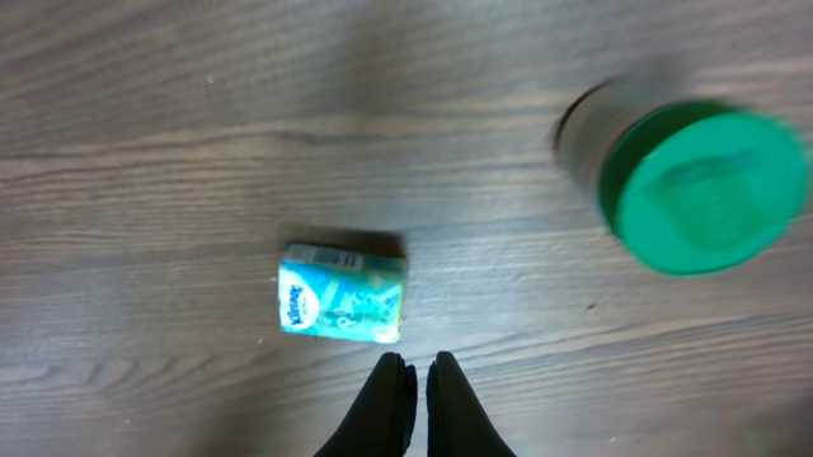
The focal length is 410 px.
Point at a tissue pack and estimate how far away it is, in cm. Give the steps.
Location: (344, 292)
Opposite edges: (277, 286), (402, 301)
Span in the image = sqrt((402 - 277)^2 + (301 - 286)^2) = 126 px
Real span ≈ 7.5 cm
Distance = focal length * real span / span in the image = 410 * 7.5 / 126 = 24.4 cm
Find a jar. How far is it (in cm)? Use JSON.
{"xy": [692, 184], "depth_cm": 14.9}
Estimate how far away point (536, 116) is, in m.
0.221
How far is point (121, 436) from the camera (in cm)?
35.7
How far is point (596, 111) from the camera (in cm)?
19.9
